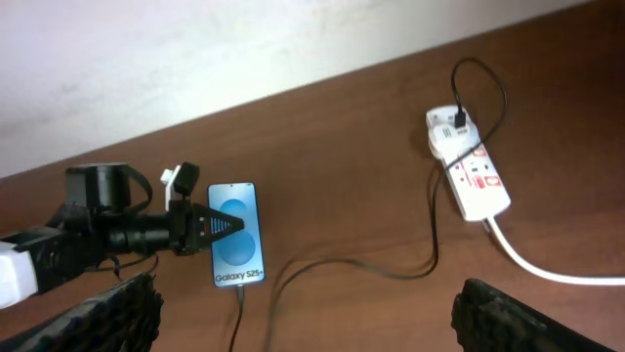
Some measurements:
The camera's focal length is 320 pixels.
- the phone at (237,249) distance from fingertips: 40 centimeters
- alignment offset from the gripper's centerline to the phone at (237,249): 11 centimeters left; 23 centimeters down
